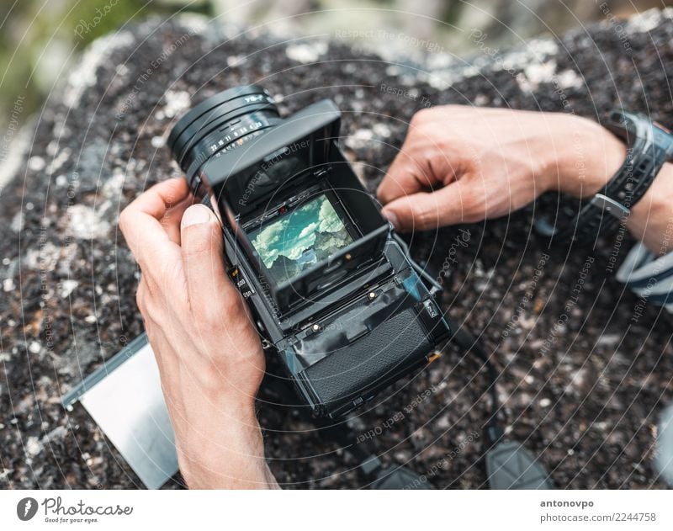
The segment joining the vintage medium format camera at <310, 247> and the camera lens at <221, 125> has a length of 8.9 cm.
The real-world length of the vintage medium format camera at <310, 247> comes to approximately 19.8 cm.
The camera sees the camera lens at <221, 125> at a depth of 48.6 cm.
The estimated width of the vintage medium format camera at <310, 247> is 9.5 cm.
The distance from the camera to the vintage medium format camera at <310, 247> is 49.3 cm.
